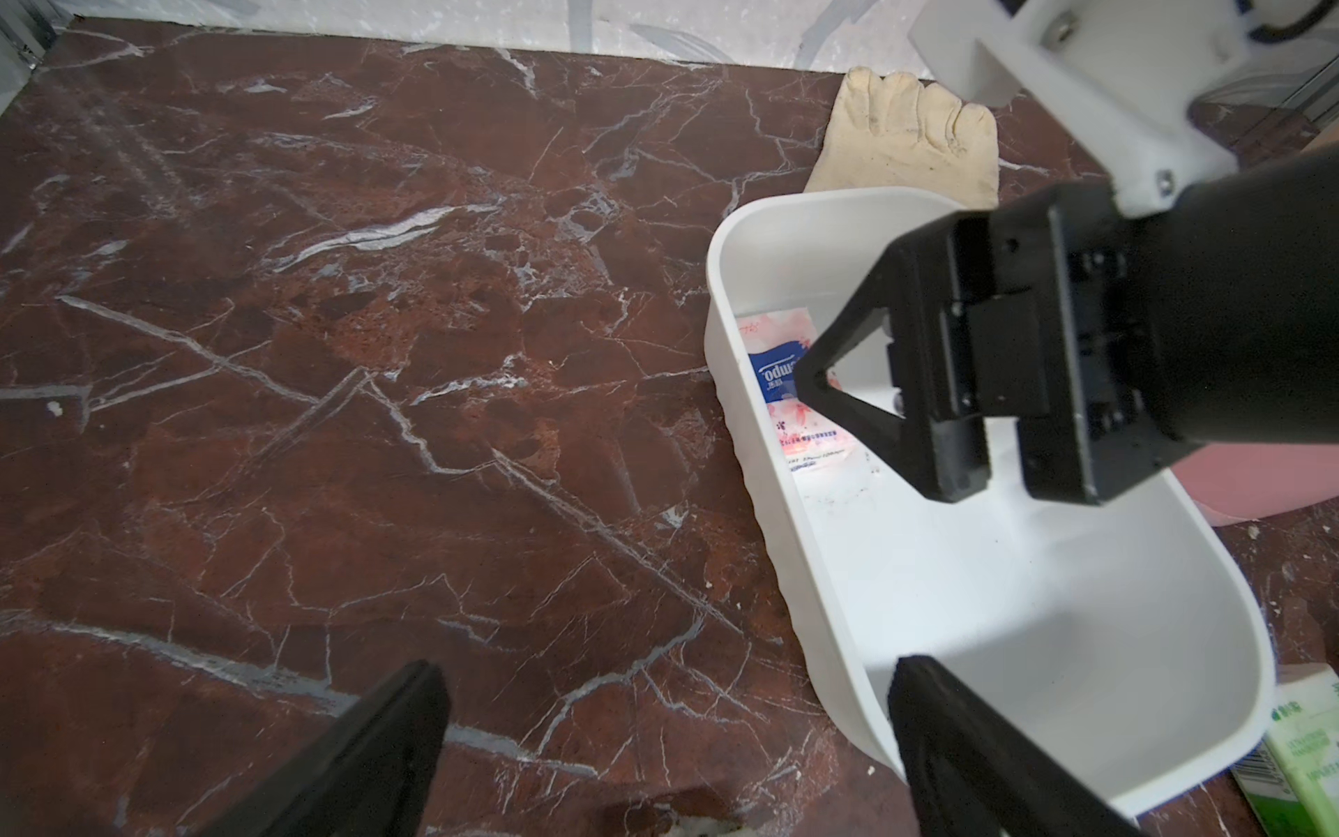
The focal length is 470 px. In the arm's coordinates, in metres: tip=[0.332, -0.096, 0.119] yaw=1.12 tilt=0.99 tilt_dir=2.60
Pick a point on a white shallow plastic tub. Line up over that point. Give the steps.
White shallow plastic tub: pixel (1090, 614)
Spot straight below the gripper: (630, 689)
Error right in the picture ≈ 0.209 m
Error up in the picture ≈ 0.029 m
Picture right, in the arm's axes = (cos(yaw), sin(yaw)) = (cos(1.12), sin(1.12)) = (0.436, 0.900)
Picture up, in the arm's axes = (-sin(yaw), cos(yaw)) = (-0.900, 0.436)
Move = error right × picture right + error up × picture up = 0.209 × (0.436, 0.900) + 0.029 × (-0.900, 0.436) = (0.065, 0.201) m
Target = tip + move = (0.332, -0.096) + (0.065, 0.201) = (0.397, 0.105) m
Length of the move = √(0.065² + 0.201²) = 0.211 m
Lined up before moving (within 0.02 m)? 0.211 ≥ 0.02, so no
